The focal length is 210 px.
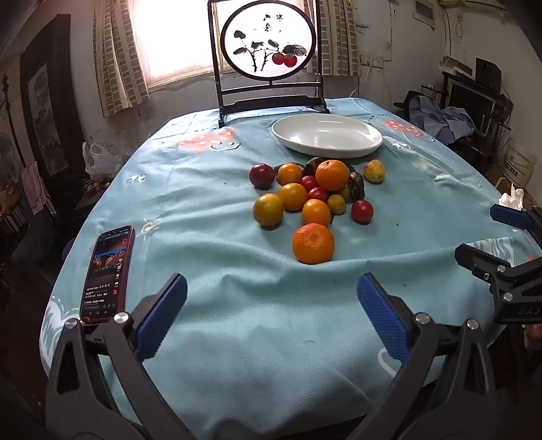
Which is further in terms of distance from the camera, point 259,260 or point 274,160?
point 274,160

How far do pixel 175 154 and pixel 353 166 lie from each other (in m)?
0.40

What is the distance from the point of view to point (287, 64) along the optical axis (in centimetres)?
54.2

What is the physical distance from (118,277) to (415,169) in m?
0.54

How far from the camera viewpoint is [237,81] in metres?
1.07

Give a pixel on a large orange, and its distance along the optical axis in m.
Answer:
(313, 243), 0.202 m

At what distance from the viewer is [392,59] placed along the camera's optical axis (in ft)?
3.24

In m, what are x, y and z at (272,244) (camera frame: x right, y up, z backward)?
(0.002, -0.034, -0.242)

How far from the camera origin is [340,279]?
0.592ft

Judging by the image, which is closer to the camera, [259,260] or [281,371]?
[281,371]

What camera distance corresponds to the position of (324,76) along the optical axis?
1086mm

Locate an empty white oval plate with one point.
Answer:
(369, 144)

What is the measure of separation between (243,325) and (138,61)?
1.39 m

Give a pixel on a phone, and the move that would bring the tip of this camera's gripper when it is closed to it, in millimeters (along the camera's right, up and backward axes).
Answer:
(107, 274), offset (-215, -44, -73)

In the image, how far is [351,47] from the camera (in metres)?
0.84

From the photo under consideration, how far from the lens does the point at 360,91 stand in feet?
3.75

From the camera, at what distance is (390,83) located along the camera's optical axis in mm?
1110

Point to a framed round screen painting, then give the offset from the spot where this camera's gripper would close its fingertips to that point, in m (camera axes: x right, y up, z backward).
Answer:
[267, 44], offset (-0.011, 0.574, -0.366)

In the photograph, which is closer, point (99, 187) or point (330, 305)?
point (330, 305)

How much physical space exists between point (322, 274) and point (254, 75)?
652 millimetres

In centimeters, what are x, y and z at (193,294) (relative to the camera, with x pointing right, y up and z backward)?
(-7.8, -8.1, -18.9)
